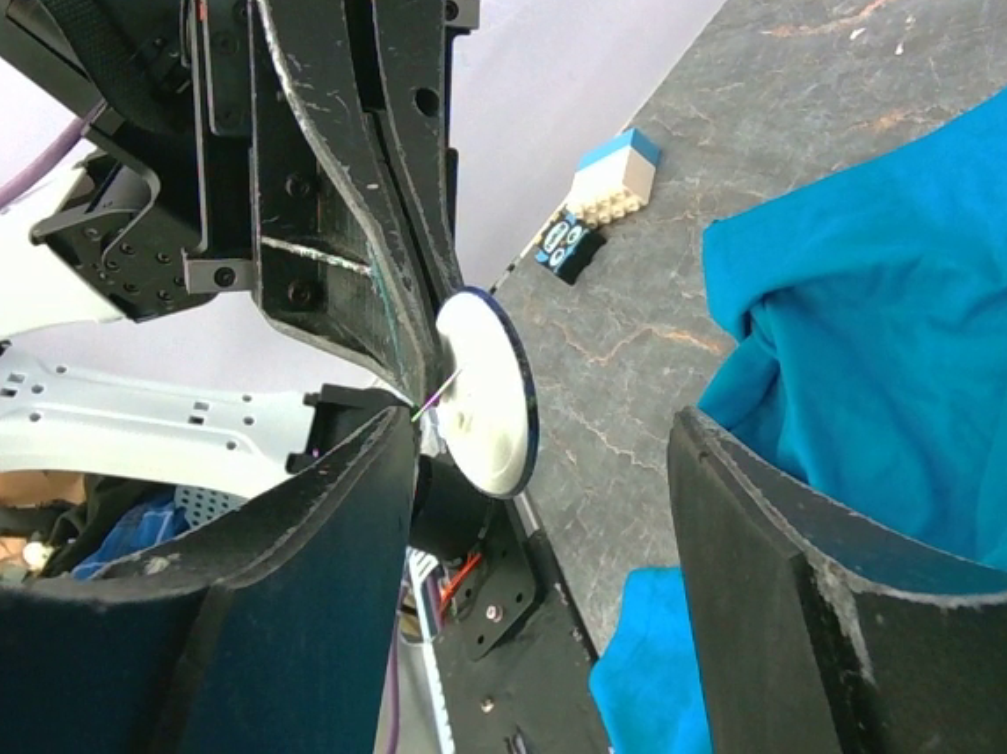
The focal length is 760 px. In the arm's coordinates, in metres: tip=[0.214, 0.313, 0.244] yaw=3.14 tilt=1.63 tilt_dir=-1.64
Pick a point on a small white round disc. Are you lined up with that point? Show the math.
Small white round disc: at (487, 406)
Going straight down, the gripper lands at: (540, 420)
Offset right in the image ≈ -0.005 m
Offset up in the image ≈ 0.002 m
Image right, in the arm's axes = (cos(yaw), sin(yaw)) = (cos(3.14), sin(3.14)) = (-1.000, 0.002)
Image up, in the arm's axes = (-sin(yaw), cos(yaw)) = (-0.002, -1.000)
Move = offset right * image right + offset up * image up = -0.005 * (-1.000, 0.002) + 0.002 * (-0.002, -1.000) = (0.005, -0.002) m
Goal = tip + move = (0.214, 0.313) + (0.005, -0.002) = (0.219, 0.311) m
Distance to move = sqrt(0.005^2 + (-0.002)^2) = 0.005 m
Lined up (within 0.02 m)? 0.005 < 0.02, so yes
